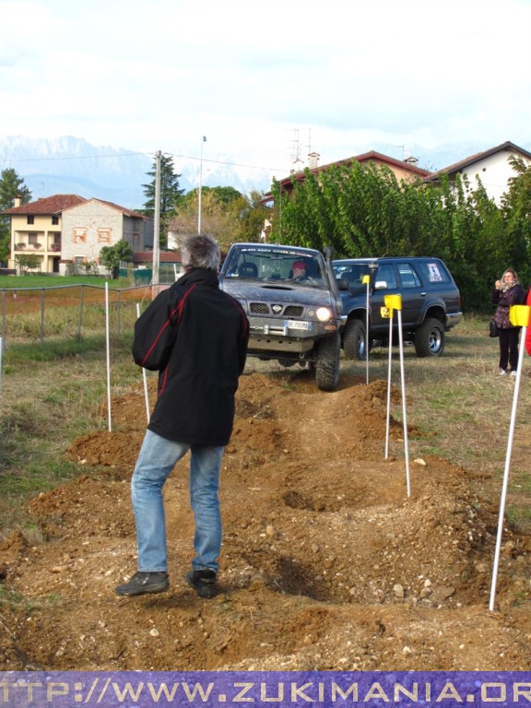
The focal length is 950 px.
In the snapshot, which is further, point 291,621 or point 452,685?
point 291,621

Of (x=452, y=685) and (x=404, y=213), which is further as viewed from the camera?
(x=404, y=213)

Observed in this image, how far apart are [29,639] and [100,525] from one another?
2.17 m

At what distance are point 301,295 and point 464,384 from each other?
133 inches

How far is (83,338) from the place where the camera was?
19.1 metres

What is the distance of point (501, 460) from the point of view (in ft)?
32.2

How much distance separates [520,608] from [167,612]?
6.72ft

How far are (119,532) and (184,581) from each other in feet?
4.75

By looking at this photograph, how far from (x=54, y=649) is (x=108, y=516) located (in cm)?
242

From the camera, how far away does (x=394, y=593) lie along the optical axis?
592 cm

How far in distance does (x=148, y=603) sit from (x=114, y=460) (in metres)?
4.05

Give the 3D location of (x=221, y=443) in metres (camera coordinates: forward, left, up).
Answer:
(5.20, 0.24, -0.49)

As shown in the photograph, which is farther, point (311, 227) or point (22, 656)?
point (311, 227)

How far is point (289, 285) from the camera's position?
14008 mm

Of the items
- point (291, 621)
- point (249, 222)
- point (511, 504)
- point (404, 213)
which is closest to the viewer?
point (291, 621)

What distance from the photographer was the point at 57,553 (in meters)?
5.91

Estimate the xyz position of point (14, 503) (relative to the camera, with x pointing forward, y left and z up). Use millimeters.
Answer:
(7461, 1973, -1176)

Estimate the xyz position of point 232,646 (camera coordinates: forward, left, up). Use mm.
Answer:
(4609, 159, -1420)

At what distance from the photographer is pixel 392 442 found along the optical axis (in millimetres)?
10250

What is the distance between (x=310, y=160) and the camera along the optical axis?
60781mm

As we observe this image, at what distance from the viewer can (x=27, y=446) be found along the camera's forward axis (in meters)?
9.59

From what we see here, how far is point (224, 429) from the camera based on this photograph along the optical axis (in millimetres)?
5207

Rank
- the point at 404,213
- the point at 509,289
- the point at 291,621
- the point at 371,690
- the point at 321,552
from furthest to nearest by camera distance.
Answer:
the point at 404,213 → the point at 509,289 → the point at 321,552 → the point at 291,621 → the point at 371,690
